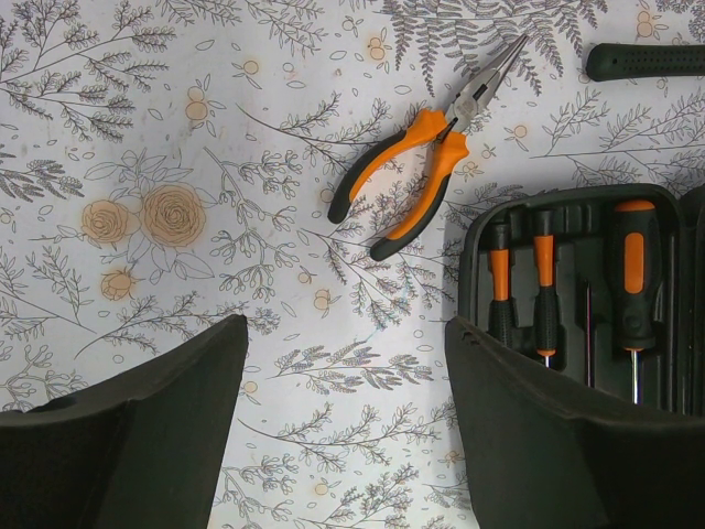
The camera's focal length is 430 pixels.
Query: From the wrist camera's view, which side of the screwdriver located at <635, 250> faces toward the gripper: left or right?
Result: left
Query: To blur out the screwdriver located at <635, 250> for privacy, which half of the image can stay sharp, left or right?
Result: left
